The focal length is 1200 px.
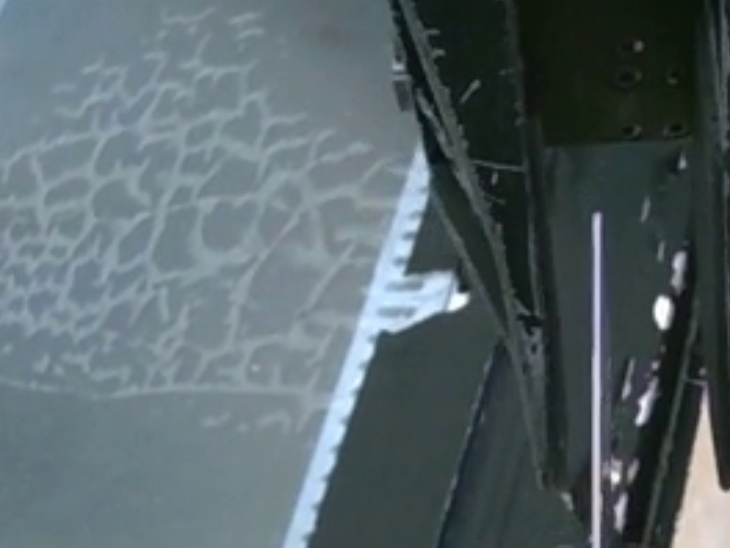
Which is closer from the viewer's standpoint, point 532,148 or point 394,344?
point 532,148

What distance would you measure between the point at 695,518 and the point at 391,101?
0.788ft

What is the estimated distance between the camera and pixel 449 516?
38.9 cm

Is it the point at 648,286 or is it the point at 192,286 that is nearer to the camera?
the point at 648,286

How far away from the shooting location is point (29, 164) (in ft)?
2.149

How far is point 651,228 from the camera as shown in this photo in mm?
403

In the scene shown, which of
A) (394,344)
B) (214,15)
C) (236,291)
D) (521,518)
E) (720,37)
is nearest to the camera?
(720,37)

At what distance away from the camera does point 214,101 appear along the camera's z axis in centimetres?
59.0

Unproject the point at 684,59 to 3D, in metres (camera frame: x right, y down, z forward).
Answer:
(0.057, -0.038, 0.212)

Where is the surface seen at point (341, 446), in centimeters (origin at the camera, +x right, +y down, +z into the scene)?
(-0.7, 6.1, 43.0)

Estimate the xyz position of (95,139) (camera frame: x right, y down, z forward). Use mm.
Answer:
(-125, -62, 629)

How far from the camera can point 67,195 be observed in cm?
61.9

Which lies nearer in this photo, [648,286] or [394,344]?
[648,286]

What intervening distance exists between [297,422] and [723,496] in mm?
171

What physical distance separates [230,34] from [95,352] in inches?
6.65

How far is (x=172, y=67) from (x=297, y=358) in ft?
0.697

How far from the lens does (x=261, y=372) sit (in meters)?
0.475

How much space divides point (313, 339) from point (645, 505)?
16.1cm

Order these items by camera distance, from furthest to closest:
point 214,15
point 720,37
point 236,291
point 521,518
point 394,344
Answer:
point 214,15, point 236,291, point 394,344, point 521,518, point 720,37

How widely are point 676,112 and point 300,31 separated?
37.6 cm

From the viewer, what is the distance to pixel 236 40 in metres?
0.605

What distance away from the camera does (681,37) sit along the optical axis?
8.23 inches

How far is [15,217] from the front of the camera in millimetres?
635
